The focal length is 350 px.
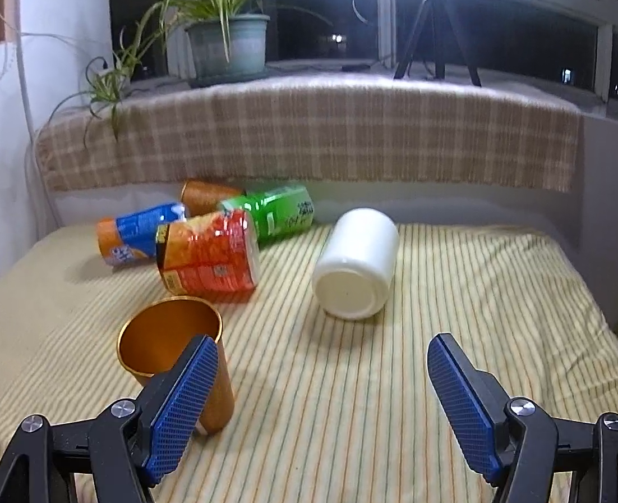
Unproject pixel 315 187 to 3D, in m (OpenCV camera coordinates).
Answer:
(0.009, -0.087, 0.469)

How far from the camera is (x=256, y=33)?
483mm

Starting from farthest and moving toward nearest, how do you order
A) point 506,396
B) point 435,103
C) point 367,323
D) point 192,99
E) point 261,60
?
point 261,60 → point 192,99 → point 435,103 → point 367,323 → point 506,396

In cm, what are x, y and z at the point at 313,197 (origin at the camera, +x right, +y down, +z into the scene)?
(0.6, -7.4, 47.7)

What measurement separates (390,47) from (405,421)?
3.616 ft

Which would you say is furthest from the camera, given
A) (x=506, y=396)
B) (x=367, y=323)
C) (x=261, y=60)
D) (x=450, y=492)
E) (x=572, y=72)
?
(x=572, y=72)

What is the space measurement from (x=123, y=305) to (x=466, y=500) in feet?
1.217

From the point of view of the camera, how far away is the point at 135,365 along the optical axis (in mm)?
198

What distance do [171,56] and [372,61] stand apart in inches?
27.69

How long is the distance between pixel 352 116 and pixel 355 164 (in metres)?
0.065

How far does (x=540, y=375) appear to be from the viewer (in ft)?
0.735

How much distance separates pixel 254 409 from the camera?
0.781 feet

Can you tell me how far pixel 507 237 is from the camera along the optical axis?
1.327ft

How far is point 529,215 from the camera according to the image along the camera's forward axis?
446 millimetres

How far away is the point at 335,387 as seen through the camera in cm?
25.2

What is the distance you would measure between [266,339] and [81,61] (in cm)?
73.9

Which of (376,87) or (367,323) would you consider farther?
(376,87)

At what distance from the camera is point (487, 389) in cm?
7.8

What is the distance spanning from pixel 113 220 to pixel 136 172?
0.139m

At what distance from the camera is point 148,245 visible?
0.396 metres

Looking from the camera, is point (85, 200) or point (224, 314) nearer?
point (224, 314)

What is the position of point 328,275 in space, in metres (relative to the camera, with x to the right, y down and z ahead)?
(0.016, 0.021, 0.290)

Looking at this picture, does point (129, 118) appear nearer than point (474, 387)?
No
